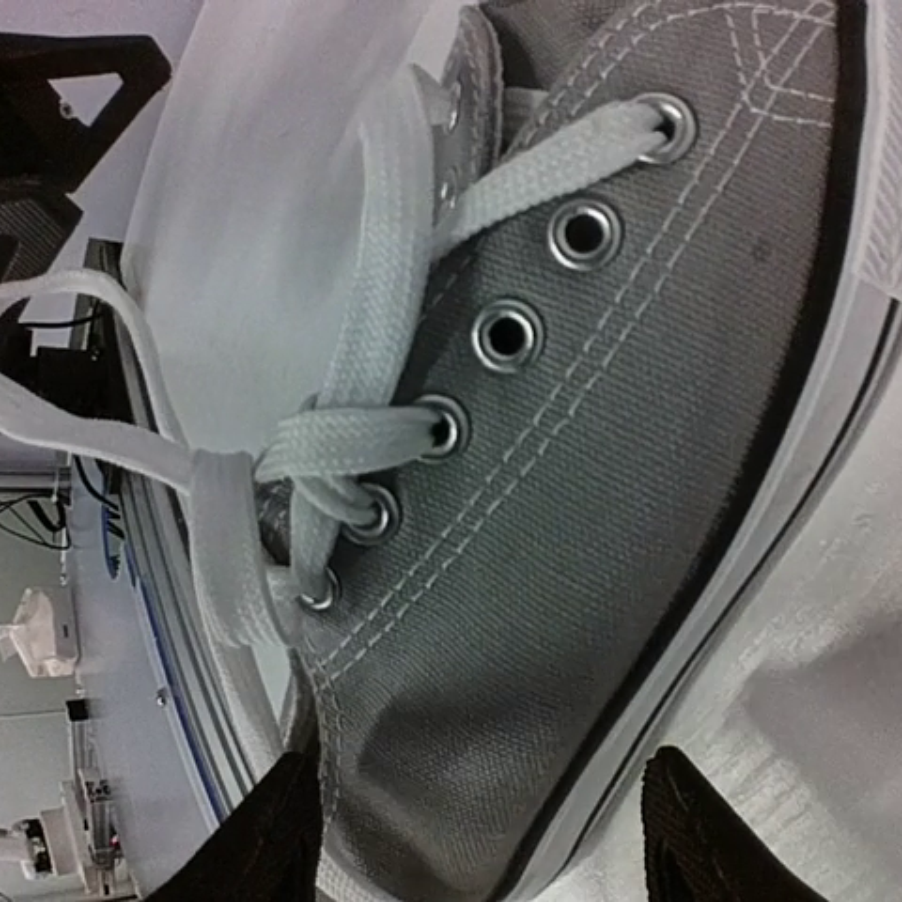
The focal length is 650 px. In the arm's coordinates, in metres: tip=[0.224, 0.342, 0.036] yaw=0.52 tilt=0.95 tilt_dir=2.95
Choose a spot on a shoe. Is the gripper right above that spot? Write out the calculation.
Shoe: pixel (643, 230)
Spot straight below the gripper: (506, 772)
Gap right in the picture ≈ 0.033 m
Gap up in the picture ≈ 0.074 m
Picture right, in the arm's axes = (cos(yaw), sin(yaw)) = (cos(0.52), sin(0.52)) = (0.868, 0.497)
Picture up, in the arm's axes = (-sin(yaw), cos(yaw)) = (-0.497, 0.868)
Move = gap right × picture right + gap up × picture up = 0.033 × (0.868, 0.497) + 0.074 × (-0.497, 0.868) = (-0.008, 0.081) m
Goal = tip + move = (0.224, 0.342) + (-0.008, 0.081) = (0.216, 0.423) m
Length of the move = √((-0.008)² + 0.081²) = 0.081 m
Lined up (within 0.02 m)? 0.081 ≥ 0.02, so no
